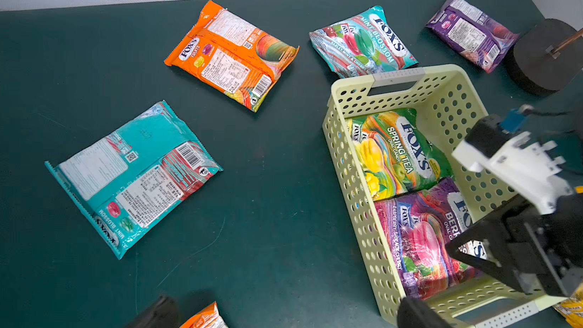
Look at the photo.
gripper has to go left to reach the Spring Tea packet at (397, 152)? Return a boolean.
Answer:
False
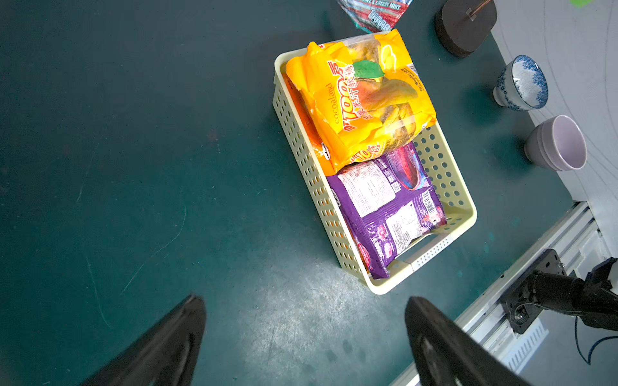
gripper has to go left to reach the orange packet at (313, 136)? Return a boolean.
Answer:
False
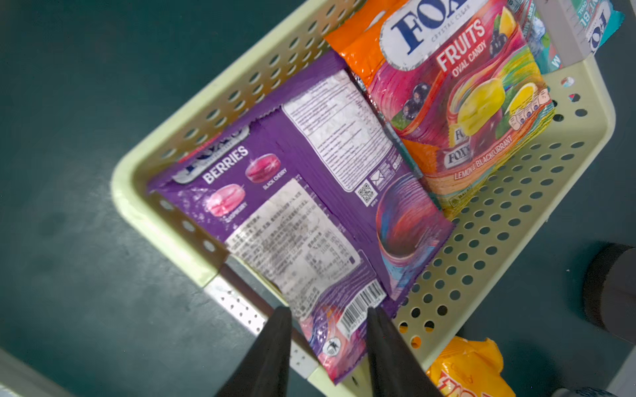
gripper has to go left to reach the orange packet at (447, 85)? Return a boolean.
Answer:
False
